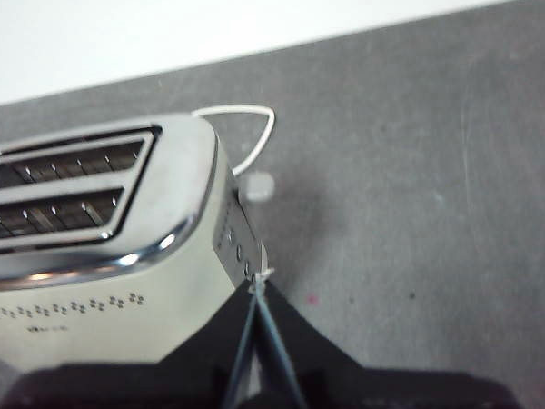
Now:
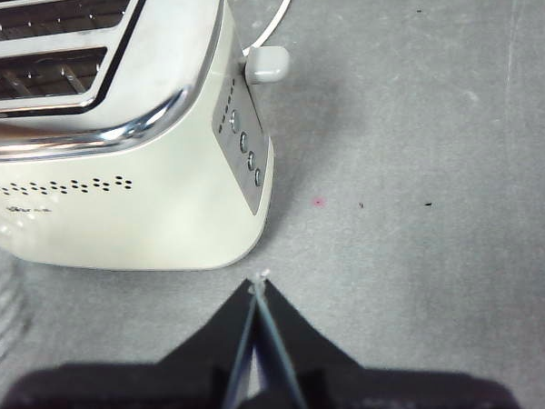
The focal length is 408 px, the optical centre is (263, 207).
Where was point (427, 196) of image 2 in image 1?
[410, 288]
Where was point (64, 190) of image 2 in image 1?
[82, 309]
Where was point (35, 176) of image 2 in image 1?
[57, 299]
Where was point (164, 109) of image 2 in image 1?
[173, 235]
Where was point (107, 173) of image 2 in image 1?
[122, 291]
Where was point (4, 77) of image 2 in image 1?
[32, 214]
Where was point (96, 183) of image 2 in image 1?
[112, 301]
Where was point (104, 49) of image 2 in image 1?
[122, 189]
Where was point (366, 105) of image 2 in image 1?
[346, 210]
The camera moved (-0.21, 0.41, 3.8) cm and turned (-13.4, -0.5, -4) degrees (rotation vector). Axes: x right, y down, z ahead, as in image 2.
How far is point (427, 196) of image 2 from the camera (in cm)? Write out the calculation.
Match in image 1: (410, 288)
Lens distortion: small
Corrected for the turn = (410, 288) rotated by (13.4, 0.5, 4) degrees = (408, 202)
Shift in x = 408 - 427 = -19 px
Pixels from centre = 408 - 263 = 145 px
Depth = (focal length * move right - pixels from centre * move ahead) / shift = (408 * (-0.21) - 145 * 3.8) / (-19) = (-85.68 - 551) / (-19) = -636.68 / (-19) = 33.5 cm
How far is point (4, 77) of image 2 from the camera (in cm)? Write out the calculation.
Match in image 1: (32, 214)
Lens distortion: small
Corrected for the turn = (32, 214) rotated by (13.4, 0.5, 4) degrees = (34, 101)
Shift in x = 34 - 4 = 30 px
Pixels from centre = 34 - 263 = -229 px
Depth = (focal length * move right - pixels from centre * move ahead) / shift = (408 * (-0.21) - (-229) * 3.8) / 30 = (-85.68 - (-870.2)) / 30 = 784.52 / 30 = 26.2 cm
